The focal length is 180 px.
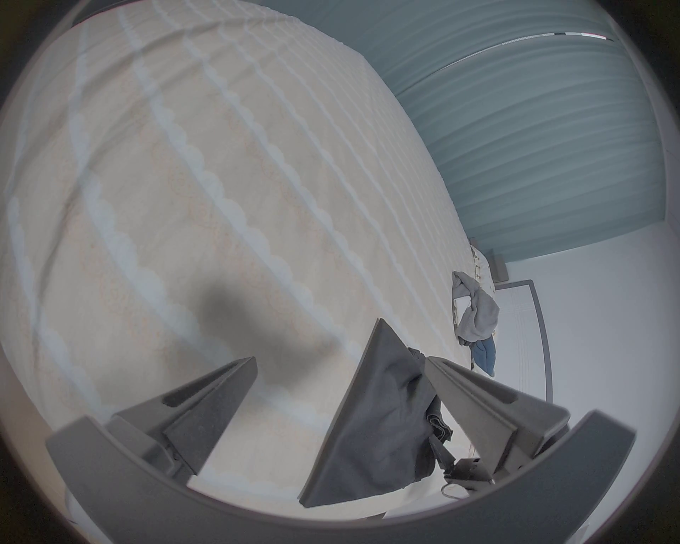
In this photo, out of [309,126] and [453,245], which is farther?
[453,245]

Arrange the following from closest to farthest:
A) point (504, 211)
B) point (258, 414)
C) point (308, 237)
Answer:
1. point (258, 414)
2. point (308, 237)
3. point (504, 211)

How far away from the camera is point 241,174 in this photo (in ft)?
0.434

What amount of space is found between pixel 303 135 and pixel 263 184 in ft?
0.342

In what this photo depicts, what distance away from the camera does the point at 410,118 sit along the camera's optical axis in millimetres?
1012

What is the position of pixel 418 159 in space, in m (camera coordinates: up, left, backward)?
(0.438, -0.308, -0.608)

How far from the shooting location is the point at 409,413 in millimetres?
200

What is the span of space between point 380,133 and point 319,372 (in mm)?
503

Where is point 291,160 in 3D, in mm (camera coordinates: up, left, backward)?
(117, 50, -172)

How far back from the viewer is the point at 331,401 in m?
0.150

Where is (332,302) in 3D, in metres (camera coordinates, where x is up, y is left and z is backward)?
(-0.029, 0.007, -0.177)

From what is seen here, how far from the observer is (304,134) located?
19.3 centimetres

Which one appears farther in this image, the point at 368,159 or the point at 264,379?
the point at 368,159

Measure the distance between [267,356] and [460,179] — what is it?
162.7cm

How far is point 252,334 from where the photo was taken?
0.389 feet

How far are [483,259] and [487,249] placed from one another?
468 millimetres

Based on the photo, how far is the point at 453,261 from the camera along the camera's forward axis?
0.615m

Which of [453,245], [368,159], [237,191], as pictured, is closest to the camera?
[237,191]

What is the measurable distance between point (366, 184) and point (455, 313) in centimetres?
45.1

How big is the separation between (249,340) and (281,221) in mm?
100

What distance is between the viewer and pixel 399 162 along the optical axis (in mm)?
415

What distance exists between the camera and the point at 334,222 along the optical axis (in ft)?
0.658

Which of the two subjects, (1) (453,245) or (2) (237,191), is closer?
(2) (237,191)
